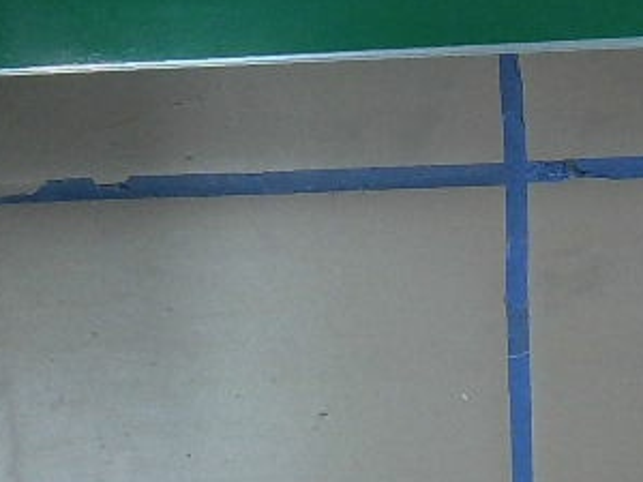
Give the 3D distance separating the point at (202, 313) and the point at (346, 148).
=> about 10.8cm
I need to know: is the point at (307, 363) over 24cm from the camera? Write 1 for yes and 0 for no.
=> 1
Along the viewing direction, how far away is the point at (202, 313)?
=> about 50.3cm
Report the depth value at the point at (346, 148).
=> about 48.4cm
Between the point at (438, 268) and the point at (320, 285), what's the distance?
=> about 5.9cm
